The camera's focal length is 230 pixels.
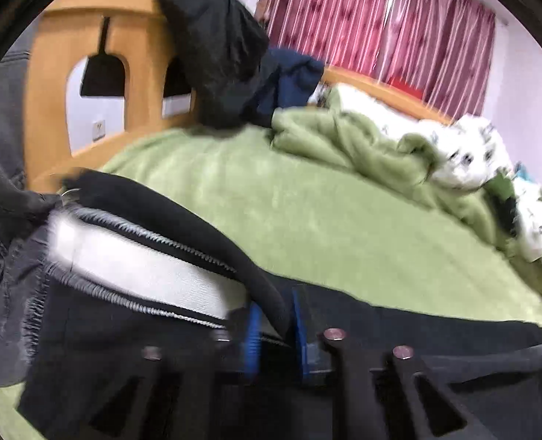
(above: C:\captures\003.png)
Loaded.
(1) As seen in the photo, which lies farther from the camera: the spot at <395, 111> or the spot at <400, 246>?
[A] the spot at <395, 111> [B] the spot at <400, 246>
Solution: A
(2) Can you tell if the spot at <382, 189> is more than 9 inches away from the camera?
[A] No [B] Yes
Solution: B
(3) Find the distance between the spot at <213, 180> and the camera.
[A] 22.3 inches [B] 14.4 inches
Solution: B
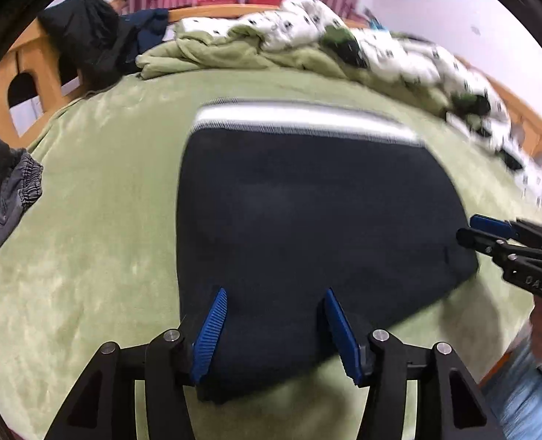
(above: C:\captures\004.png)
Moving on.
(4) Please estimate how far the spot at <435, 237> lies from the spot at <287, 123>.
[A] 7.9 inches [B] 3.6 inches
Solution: A
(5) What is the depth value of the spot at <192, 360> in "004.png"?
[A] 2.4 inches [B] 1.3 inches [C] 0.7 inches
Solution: A
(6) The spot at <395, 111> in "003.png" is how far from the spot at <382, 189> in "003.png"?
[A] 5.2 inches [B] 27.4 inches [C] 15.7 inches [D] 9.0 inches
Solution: C
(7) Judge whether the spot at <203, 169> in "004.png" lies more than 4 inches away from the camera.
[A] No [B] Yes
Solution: B
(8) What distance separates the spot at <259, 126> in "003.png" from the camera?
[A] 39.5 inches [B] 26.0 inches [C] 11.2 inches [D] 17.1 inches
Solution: B
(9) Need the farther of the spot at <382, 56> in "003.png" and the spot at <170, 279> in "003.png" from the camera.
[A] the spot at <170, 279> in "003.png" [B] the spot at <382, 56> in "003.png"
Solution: B
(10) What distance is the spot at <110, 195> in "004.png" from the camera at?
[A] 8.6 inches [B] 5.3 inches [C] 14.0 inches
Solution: A
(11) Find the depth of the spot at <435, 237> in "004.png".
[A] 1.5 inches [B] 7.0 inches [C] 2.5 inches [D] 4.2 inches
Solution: B
